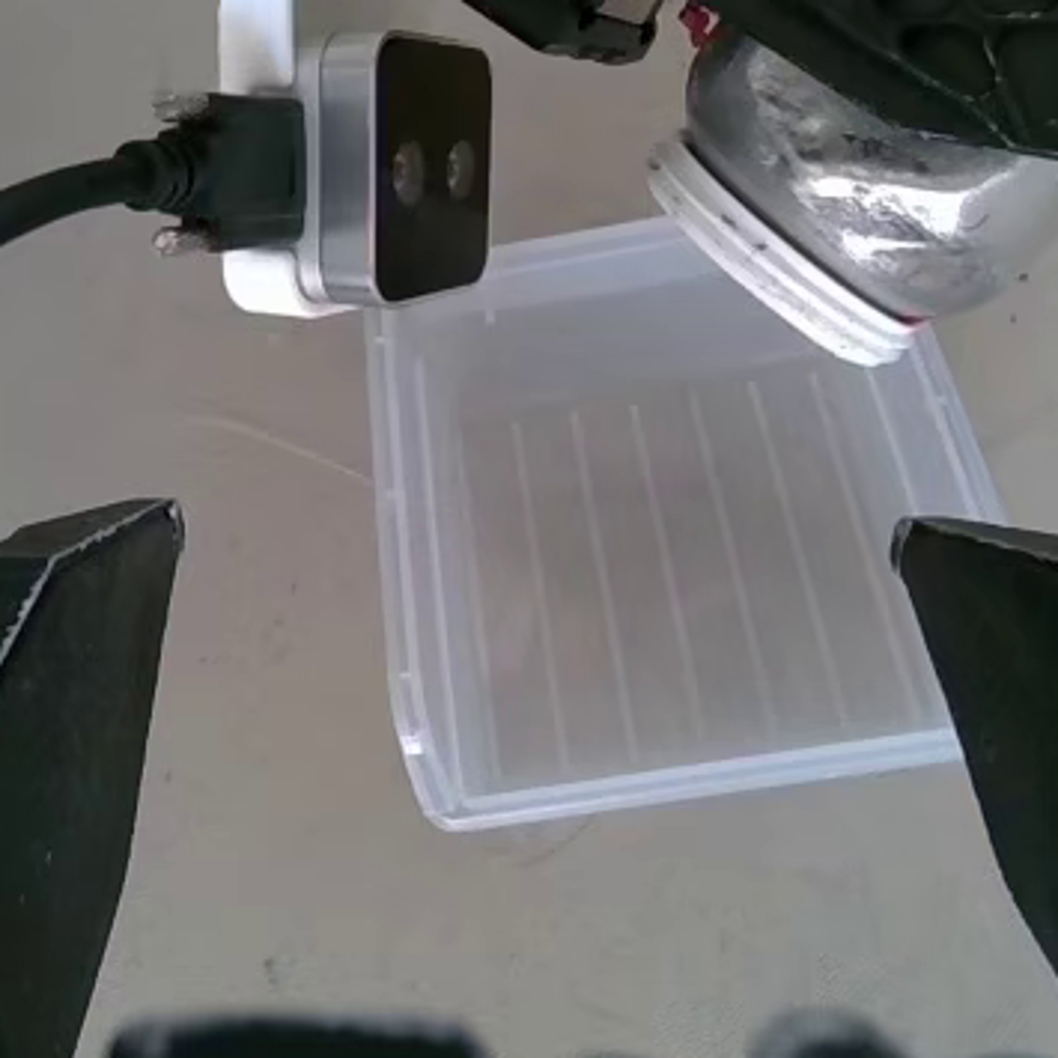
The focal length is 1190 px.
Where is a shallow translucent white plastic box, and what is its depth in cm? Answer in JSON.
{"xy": [651, 555], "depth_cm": 25.2}
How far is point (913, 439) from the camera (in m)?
0.253
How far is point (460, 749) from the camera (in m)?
0.235
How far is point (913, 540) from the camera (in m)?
0.103
